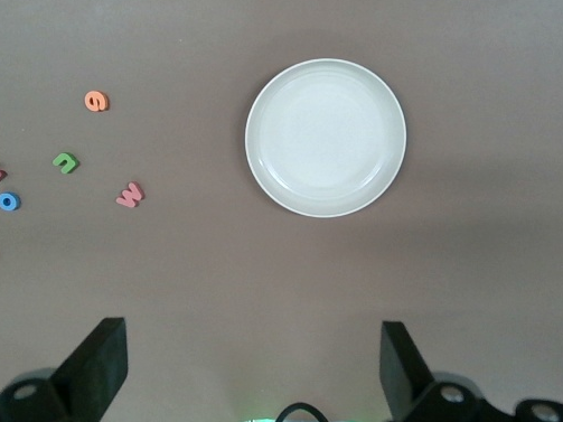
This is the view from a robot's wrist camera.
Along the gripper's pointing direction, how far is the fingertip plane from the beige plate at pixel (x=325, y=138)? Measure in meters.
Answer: 0.400 meters.
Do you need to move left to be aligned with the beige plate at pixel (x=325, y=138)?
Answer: No.
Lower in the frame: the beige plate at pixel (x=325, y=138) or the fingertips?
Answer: The fingertips.
